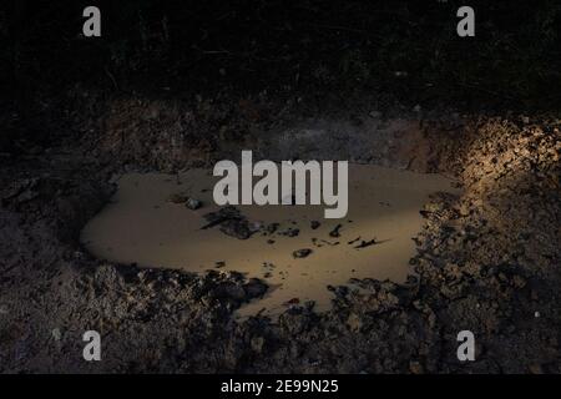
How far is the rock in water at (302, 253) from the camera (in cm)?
374.2
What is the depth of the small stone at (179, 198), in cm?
425.0
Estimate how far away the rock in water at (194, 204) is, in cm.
416.6
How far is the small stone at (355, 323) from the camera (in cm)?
323.2
